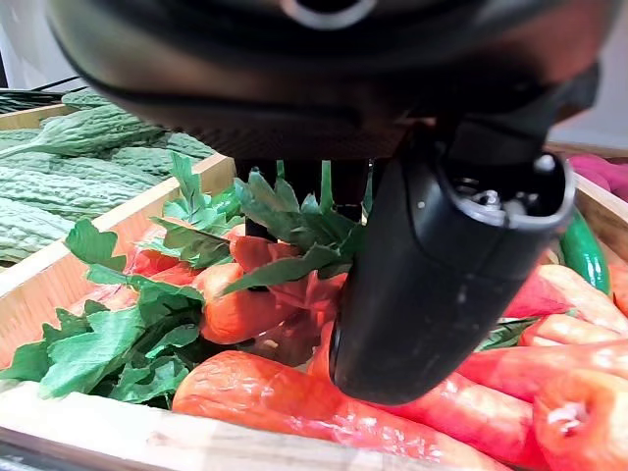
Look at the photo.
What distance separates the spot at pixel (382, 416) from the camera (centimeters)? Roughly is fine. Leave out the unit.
10

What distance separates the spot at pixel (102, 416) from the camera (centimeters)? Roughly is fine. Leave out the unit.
9

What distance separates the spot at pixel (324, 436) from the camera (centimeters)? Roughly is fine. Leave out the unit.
10

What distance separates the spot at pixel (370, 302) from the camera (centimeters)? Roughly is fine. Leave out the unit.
6

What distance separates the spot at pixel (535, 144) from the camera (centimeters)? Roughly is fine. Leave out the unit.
5

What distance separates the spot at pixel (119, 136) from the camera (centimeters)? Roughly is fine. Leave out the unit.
31

